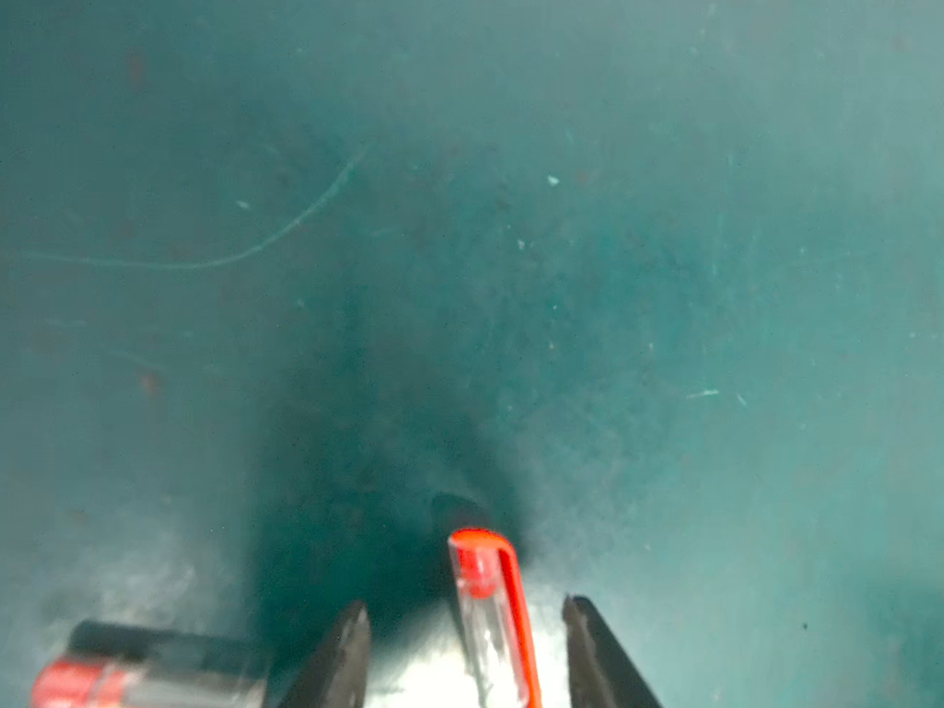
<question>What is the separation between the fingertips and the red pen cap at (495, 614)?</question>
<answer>Approximately 0.008 m</answer>
